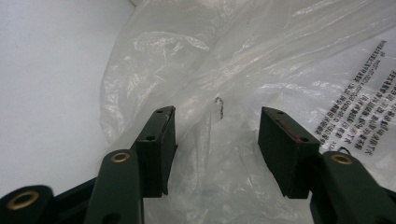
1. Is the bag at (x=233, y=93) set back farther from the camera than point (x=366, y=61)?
No.
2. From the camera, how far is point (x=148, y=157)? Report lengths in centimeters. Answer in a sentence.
From where the picture was taken, point (x=148, y=157) is about 6.9 centimeters away.
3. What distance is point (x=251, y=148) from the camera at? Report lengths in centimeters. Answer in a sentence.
In this image, the depth of point (x=251, y=148) is roughly 9.6 centimeters.
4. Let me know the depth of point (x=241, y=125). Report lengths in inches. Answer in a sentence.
Point (x=241, y=125) is at a depth of 4.0 inches.
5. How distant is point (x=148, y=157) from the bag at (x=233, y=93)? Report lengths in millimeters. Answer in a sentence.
distance from the bag at (x=233, y=93) to point (x=148, y=157) is roughly 61 millimeters
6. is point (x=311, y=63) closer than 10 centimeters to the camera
No.
